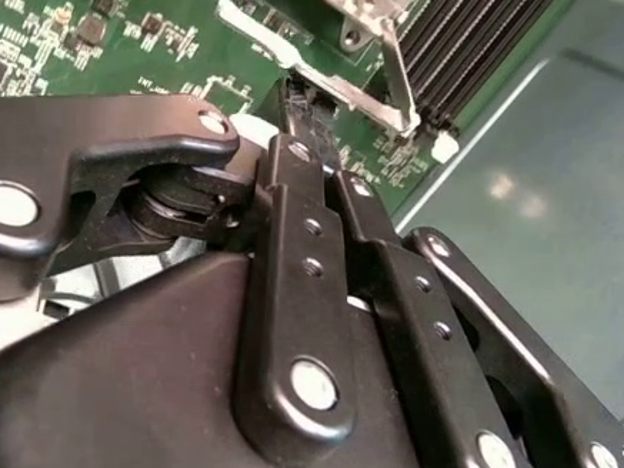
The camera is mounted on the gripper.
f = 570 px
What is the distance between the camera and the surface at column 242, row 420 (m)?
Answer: Depth: 0.066 m.
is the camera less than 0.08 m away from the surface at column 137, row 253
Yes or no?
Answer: no
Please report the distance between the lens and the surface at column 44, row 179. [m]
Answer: Approximately 0.075 m.
